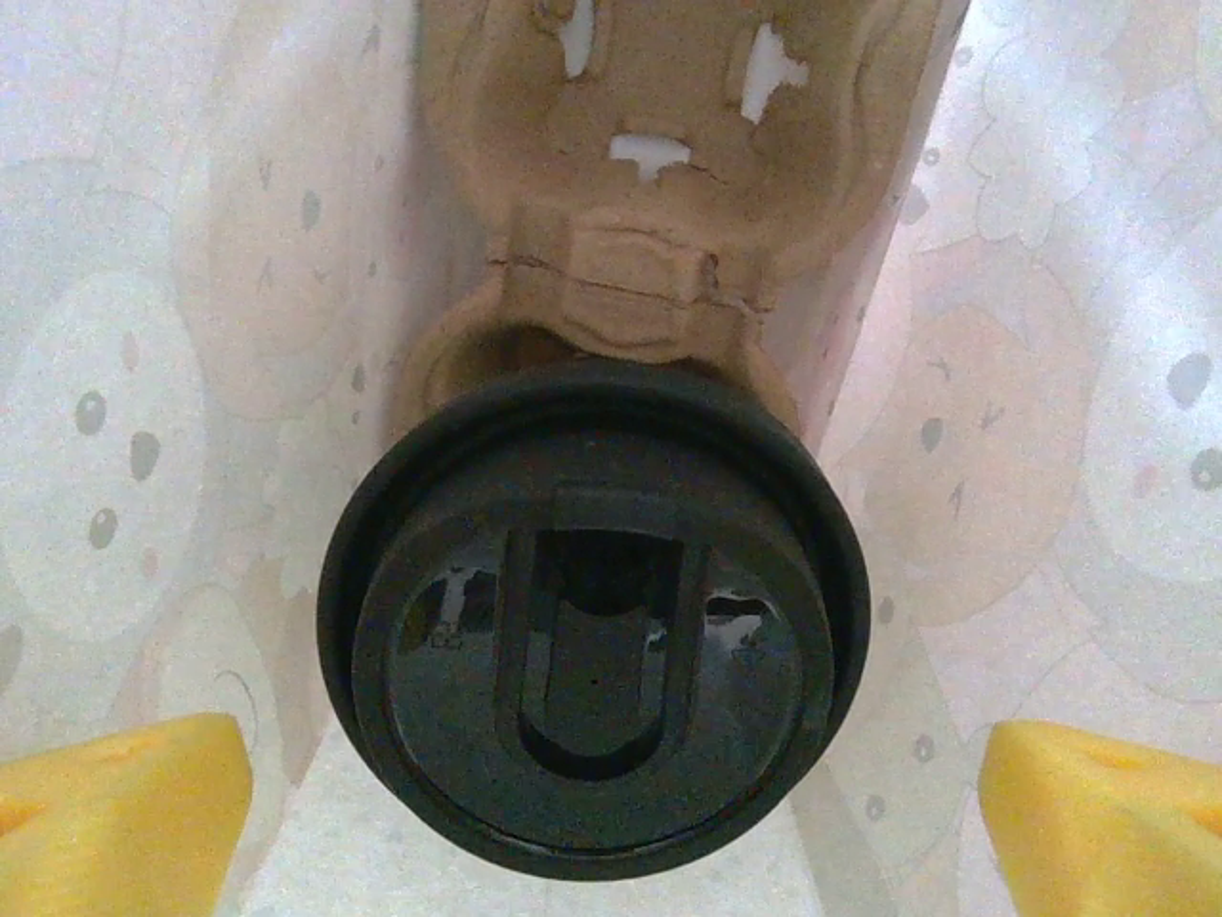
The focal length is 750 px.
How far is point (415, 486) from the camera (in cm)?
11.3
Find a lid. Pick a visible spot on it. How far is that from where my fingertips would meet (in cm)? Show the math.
Where the fingertips would meet: at (615, 755), depth ≈ 9.3 cm
Lid: at (596, 602), depth ≈ 10.3 cm
Ahead = object depth − fingertip depth = 10.3 − 9.3 = 1.0 cm
Right of the fingertips ≈ -0.3 cm
Down from the fingertips ≈ -1.7 cm
Straight-line distance = √(ahead² + right² + down²) = √(1.0² + (-0.3)² + (-1.7)²) = 2.0 cm
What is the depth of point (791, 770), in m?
0.114
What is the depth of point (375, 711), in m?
0.113
